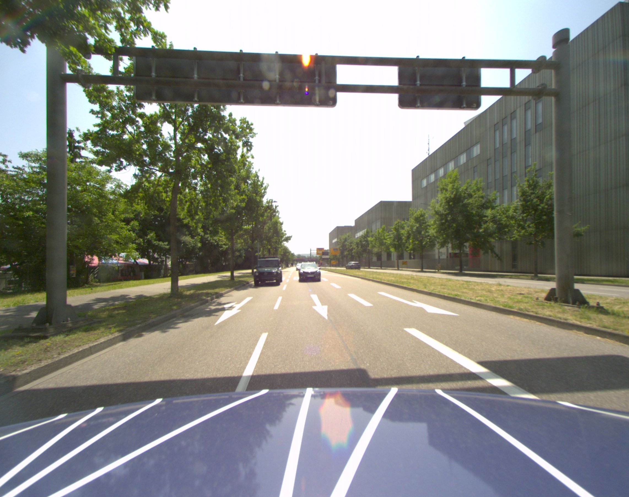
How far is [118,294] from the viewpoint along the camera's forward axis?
39.6ft

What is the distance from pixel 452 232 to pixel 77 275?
35.8 meters

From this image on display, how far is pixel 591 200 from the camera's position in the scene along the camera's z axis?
24386mm

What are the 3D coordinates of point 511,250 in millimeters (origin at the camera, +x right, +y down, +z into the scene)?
(25271, 374, 32870)

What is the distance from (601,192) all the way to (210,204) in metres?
33.1

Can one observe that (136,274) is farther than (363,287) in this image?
Yes

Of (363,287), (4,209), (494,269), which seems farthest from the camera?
(494,269)

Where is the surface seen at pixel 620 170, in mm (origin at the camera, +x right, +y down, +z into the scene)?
(25955, -6513, 22314)

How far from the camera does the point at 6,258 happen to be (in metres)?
15.9

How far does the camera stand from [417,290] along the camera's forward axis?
11438 millimetres

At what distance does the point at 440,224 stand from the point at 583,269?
43.8ft

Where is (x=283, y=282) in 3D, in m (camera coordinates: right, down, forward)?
(-2.50, 2.80, 19.99)

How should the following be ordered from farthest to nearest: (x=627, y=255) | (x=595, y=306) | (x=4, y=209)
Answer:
(x=627, y=255) → (x=4, y=209) → (x=595, y=306)

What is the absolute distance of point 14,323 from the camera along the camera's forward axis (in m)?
6.64

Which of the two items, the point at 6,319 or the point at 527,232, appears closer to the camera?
the point at 6,319

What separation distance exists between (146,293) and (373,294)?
37.8 ft

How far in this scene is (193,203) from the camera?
45.8ft

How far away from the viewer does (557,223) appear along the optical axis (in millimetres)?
6569

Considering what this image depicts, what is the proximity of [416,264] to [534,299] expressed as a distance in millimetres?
52114

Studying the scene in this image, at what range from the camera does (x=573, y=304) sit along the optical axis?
6.26 metres

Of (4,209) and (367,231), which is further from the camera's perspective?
(367,231)

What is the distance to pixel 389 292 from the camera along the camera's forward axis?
1235cm

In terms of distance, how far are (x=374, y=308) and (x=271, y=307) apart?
12.2 ft
